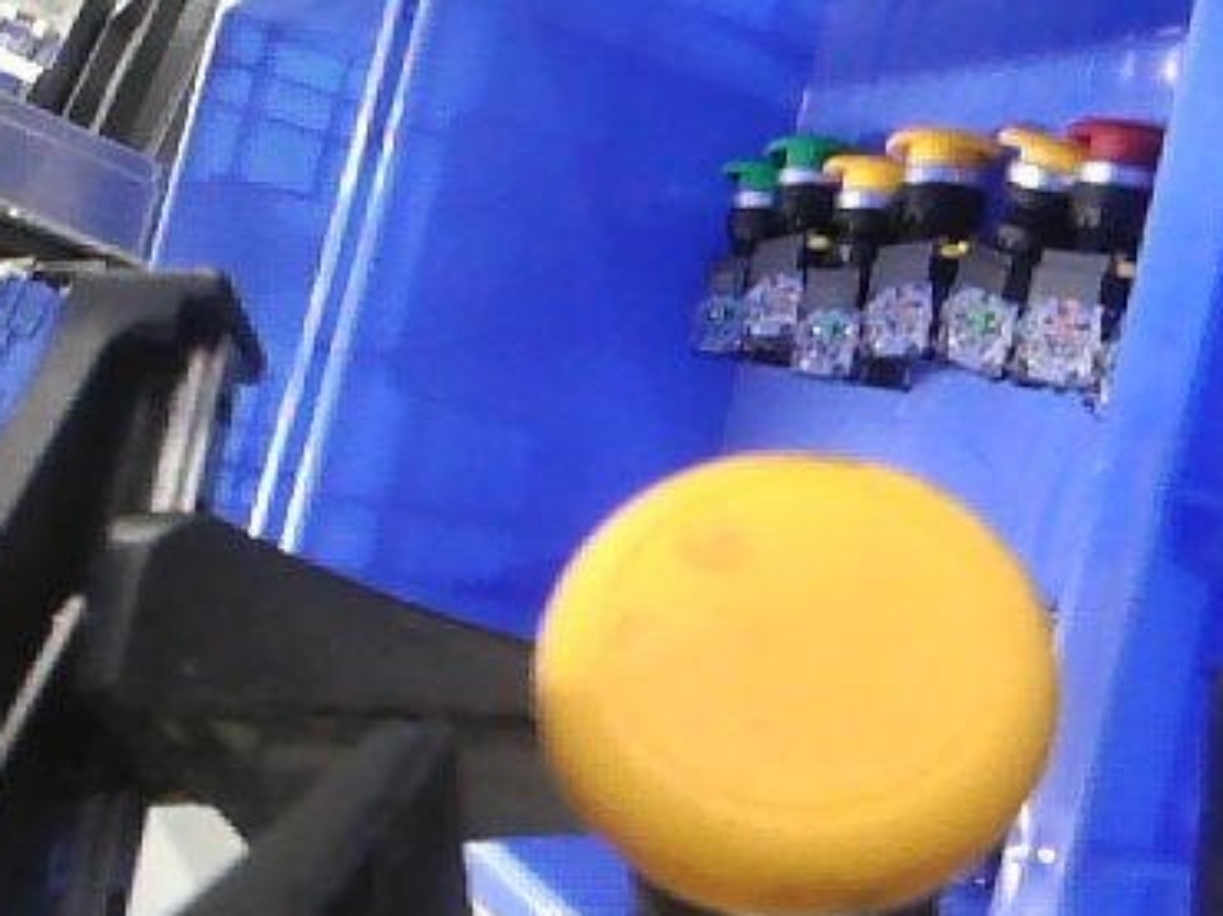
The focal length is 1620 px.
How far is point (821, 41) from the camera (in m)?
0.655
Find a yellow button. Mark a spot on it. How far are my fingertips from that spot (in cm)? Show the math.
Where the fingertips would meet: pixel (838, 829), depth ≈ 11.7 cm
Yellow button: pixel (794, 666), depth ≈ 10.0 cm
Forward = object depth - fingertip depth = 10.0 - 11.7 = -1.7 cm
Right of the fingertips ≈ -0.3 cm
Down from the fingertips ≈ -1.4 cm
Total distance = √(forward² + right² + down²) = √((-1.7)² + (-0.3)² + (-1.4)²) = 2.2 cm
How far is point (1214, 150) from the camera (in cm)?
23.5
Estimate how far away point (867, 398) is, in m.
0.571
